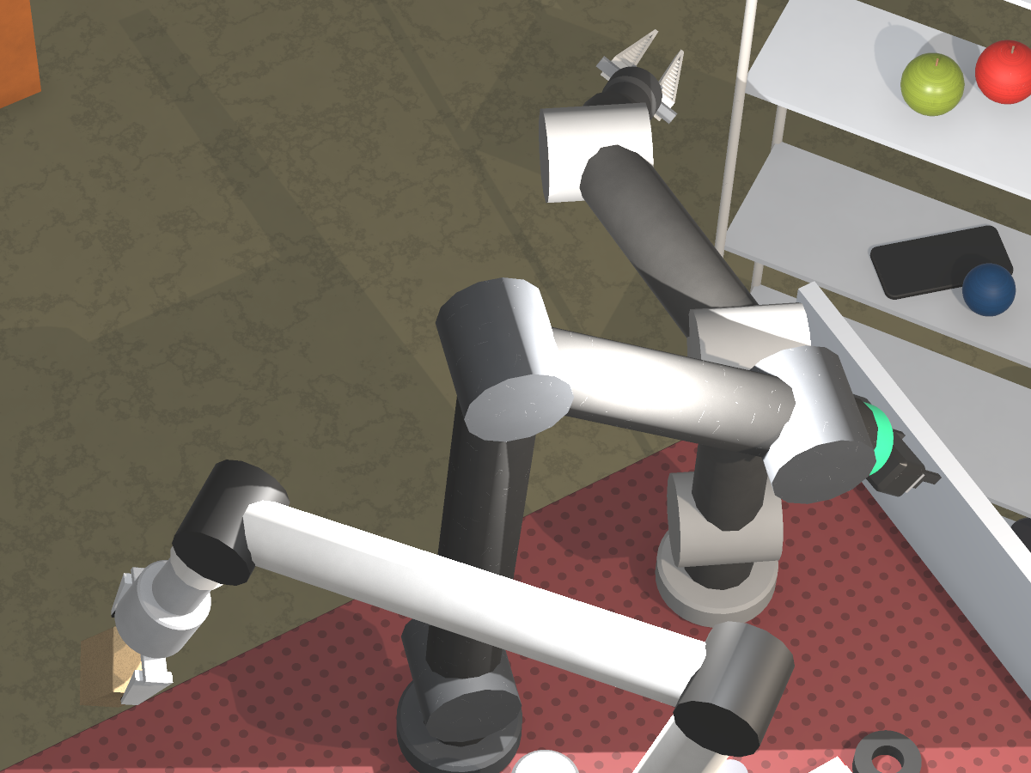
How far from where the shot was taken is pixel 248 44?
5.030 metres

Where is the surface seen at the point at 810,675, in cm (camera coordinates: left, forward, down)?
(-29.6, 342.0, 29.0)

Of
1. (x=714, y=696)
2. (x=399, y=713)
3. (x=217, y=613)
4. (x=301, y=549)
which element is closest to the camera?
(x=714, y=696)

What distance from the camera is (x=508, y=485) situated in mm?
2958

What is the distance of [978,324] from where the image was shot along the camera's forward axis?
4.036 metres

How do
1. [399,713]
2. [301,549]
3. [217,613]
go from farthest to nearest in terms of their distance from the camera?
[217,613] → [399,713] → [301,549]

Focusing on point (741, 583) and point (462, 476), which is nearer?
point (462, 476)

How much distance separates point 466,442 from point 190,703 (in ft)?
1.976

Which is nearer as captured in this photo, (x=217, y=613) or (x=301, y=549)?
(x=301, y=549)

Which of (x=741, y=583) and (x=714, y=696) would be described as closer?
(x=714, y=696)

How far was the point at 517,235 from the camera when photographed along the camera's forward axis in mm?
4840

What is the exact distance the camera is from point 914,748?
335.3cm

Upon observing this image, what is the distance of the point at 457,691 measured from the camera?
3209 millimetres

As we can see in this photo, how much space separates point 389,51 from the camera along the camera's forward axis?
502.9cm

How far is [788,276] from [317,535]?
6.872ft

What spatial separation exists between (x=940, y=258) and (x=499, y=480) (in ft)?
4.161

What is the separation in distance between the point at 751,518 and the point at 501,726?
32.0 centimetres

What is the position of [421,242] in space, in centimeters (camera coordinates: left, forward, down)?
(13.3, 482.8, -20.4)

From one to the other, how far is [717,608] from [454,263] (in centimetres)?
147.2

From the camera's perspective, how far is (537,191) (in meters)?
4.887

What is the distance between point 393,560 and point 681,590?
2.318ft

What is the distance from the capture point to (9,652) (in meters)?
4.424

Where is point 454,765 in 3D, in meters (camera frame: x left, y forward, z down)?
(0.060, 3.309, 0.368)
